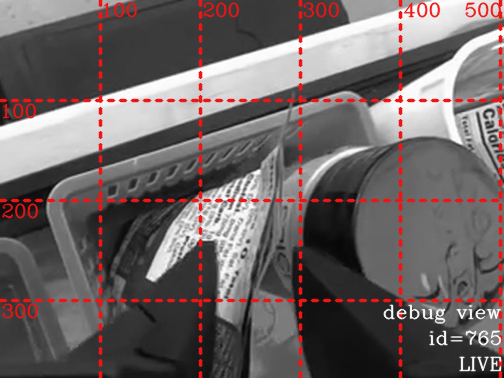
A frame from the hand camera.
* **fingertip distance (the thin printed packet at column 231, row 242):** 0.3 inches
